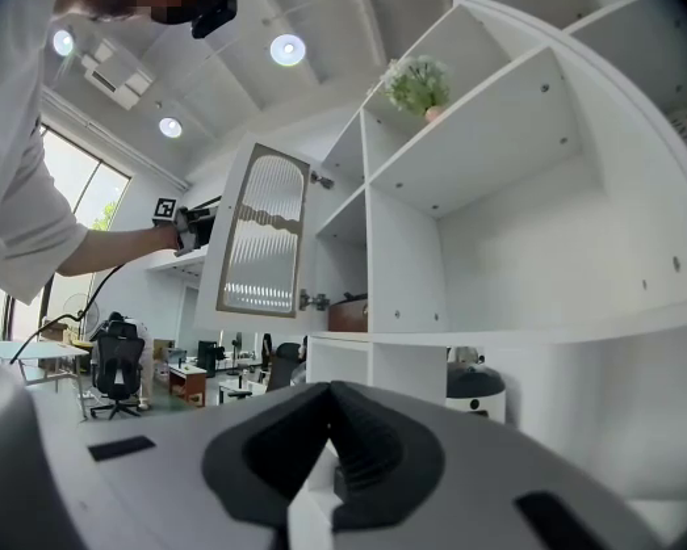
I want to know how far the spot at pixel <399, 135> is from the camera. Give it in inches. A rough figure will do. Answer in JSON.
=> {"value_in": 21}
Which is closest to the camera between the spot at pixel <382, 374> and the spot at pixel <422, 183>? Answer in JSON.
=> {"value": "spot at pixel <382, 374>"}
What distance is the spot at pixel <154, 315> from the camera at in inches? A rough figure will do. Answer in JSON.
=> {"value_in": 146}
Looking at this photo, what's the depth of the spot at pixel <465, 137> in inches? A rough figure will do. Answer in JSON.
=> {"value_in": 10}
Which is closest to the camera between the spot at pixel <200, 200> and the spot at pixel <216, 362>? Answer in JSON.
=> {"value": "spot at pixel <200, 200>"}
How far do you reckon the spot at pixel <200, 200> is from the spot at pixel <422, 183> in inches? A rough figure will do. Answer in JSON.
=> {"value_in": 189}
